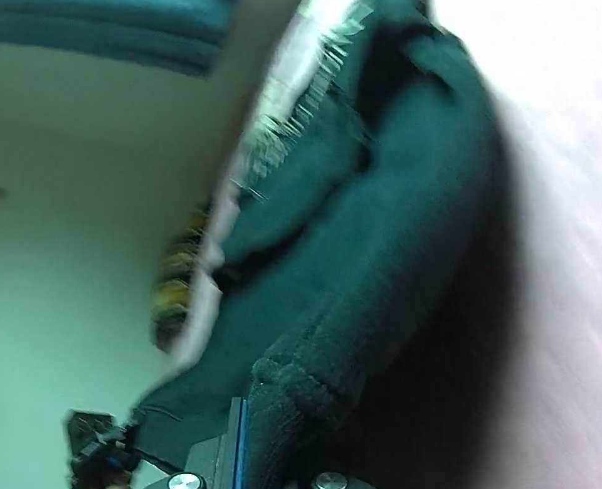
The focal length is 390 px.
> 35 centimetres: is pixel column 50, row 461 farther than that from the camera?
Yes
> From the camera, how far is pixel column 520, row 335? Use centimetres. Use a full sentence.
The camera is separated from pixel column 520, row 335 by 13.0 centimetres.
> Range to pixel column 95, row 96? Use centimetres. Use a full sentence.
Seen from the camera, pixel column 95, row 96 lies at a depth of 110.8 centimetres.
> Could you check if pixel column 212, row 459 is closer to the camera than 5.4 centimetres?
No
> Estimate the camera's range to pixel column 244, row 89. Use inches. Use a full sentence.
The estimated depth of pixel column 244, row 89 from the camera is 43.7 inches.
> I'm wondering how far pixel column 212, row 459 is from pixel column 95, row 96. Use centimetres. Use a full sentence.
The distance of pixel column 95, row 96 from pixel column 212, row 459 is about 133.8 centimetres.
